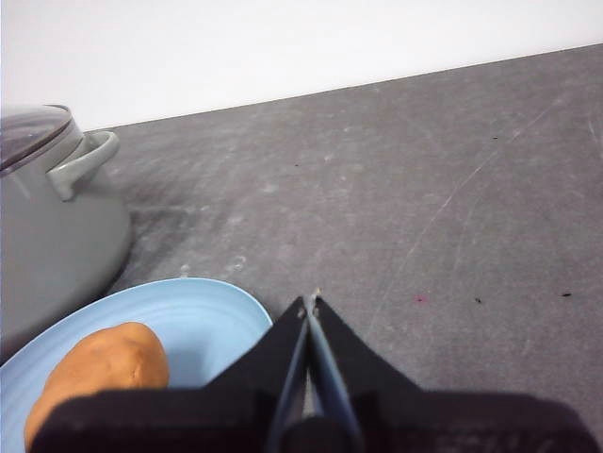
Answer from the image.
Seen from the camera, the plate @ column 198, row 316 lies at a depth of 31.8 cm.
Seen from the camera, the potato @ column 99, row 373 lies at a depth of 21.7 cm.
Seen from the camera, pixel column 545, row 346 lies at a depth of 24.1 cm.
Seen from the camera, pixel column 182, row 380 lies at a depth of 27.4 cm.
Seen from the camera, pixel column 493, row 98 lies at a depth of 54.6 cm.
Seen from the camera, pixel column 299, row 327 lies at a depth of 10.6 cm.
